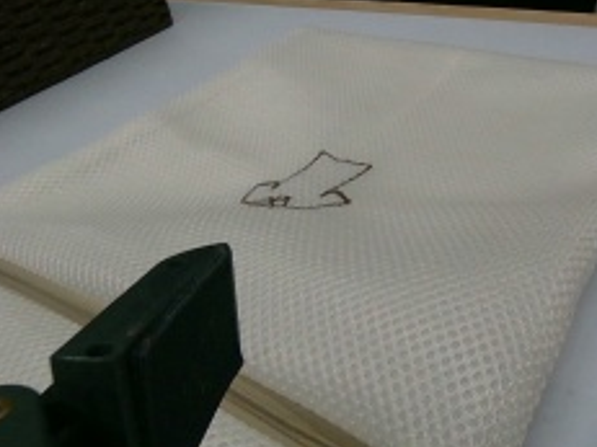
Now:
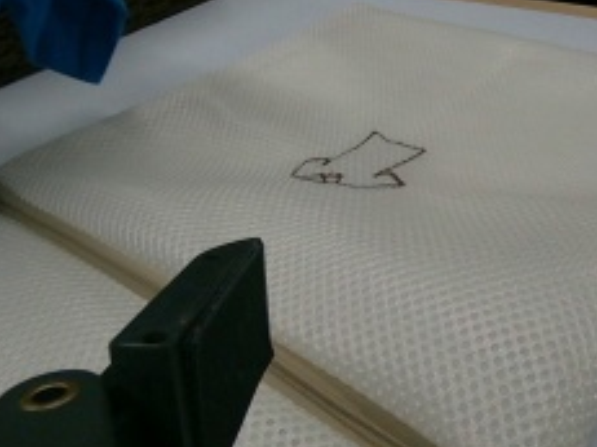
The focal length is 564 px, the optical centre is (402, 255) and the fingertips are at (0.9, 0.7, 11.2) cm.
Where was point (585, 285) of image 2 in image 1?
[516, 287]
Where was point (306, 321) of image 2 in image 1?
[253, 344]
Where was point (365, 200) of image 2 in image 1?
[312, 220]
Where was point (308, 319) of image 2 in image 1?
[255, 341]
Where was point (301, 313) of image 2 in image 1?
[248, 337]
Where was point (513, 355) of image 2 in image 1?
[447, 360]
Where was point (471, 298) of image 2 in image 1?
[408, 309]
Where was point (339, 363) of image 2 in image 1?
[286, 382]
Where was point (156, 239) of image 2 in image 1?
[107, 276]
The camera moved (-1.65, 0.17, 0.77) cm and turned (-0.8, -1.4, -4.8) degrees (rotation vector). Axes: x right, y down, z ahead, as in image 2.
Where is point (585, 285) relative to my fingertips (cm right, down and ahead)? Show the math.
In image 1: (516, 287)
Lens distortion: small
Corrected for the turn = (516, 287) rotated by (0.8, 1.4, 4.8) degrees = (528, 289)
Disparity in x = 528 - 585 = -57 px
Pixels from centre = 528 - 402 = 126 px
Depth = (focal length * move right - pixels from centre * move ahead) / disparity = (564 * (-1.65) - 126 * 0.77) / (-57) = (-930.6 - 97.02) / (-57) = -1027.62 / (-57) = 18.0 cm
Right of the camera = (x - centre x) * depth / focal length = (585 - 402) * 18.0 / 564 = 5.8 cm
Down from the camera = (y - centre y) * depth / focal length = (285 - 255) * 18.0 / 564 = 1.0 cm
From the fingertips = (right, down, depth) - fingertips = (5.8, 1.0, 18.0) - (0.9, 0.7, 11.2) = (4.9, 0.3, 6.8) cm
Is that point where the fingertips would close? no
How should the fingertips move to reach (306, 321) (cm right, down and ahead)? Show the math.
In image 1: (253, 344)
Lens distortion: small
Corrected for the turn = (253, 344) rotated by (0.8, 1.4, 4.8) degrees = (261, 323)
Disparity in x = 261 - 306 = -45 px
Pixels from centre = 261 - 402 = -141 px
Depth = (focal length * move right - pixels from centre * move ahead) / disparity = (564 * (-1.65) - (-141) * 0.77) / (-45) = (-930.6 - (-108.57)) / (-45) = -822.03 / (-45) = 18.3 cm
Right of the camera = (x - centre x) * depth / focal length = (306 - 402) * 18.3 / 564 = -3.1 cm
Down from the camera = (y - centre y) * depth / focal length = (321 - 255) * 18.3 / 564 = 2.1 cm
From the fingertips = (right, down, depth) - fingertips = (-3.1, 2.1, 18.3) - (0.9, 0.7, 11.2) = (-4.0, 1.4, 7.1) cm
Is that point where the fingertips would close? no
